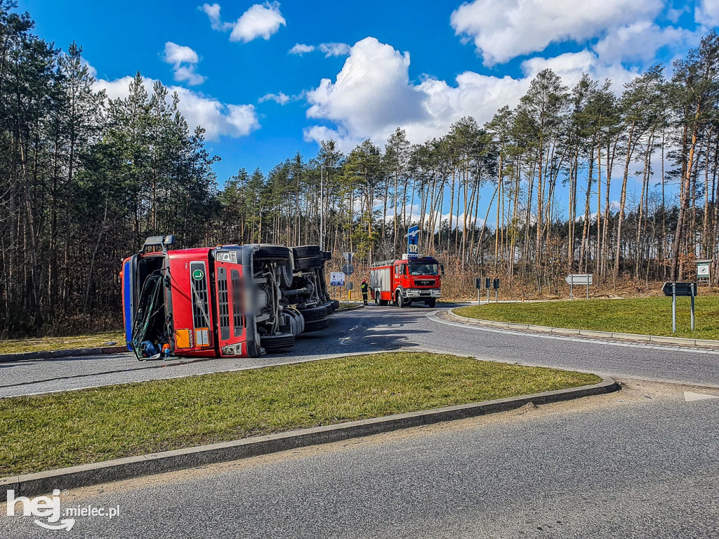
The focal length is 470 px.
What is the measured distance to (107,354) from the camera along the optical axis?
40.4 ft

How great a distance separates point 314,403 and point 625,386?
16.3 feet

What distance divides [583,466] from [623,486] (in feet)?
1.47

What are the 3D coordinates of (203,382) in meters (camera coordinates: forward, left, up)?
(7.84, 2.59, -1.87)

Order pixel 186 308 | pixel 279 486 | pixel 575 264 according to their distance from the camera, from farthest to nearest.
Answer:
pixel 575 264 > pixel 186 308 > pixel 279 486

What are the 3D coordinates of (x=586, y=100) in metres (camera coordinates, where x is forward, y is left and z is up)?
(39.31, -18.90, 14.11)

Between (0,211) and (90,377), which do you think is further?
(0,211)

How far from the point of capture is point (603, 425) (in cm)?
551

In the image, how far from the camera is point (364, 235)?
57.0 m

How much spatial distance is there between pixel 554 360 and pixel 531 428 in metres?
4.94

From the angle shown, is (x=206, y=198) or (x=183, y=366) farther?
(x=206, y=198)

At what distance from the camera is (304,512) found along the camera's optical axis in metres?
3.57

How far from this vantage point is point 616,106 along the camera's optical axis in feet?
124

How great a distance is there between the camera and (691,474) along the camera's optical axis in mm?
4094

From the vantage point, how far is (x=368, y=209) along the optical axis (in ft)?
197

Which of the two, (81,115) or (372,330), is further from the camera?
(81,115)

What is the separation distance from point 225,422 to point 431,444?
2340 millimetres

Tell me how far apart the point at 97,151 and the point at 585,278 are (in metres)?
28.6

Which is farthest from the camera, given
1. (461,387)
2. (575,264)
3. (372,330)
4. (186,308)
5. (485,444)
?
(575,264)

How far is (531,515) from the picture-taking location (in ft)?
11.3

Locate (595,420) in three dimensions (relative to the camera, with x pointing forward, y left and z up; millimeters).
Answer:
(5715, -2858, -1830)

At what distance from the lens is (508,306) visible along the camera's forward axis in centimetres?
2228

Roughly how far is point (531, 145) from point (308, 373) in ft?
126
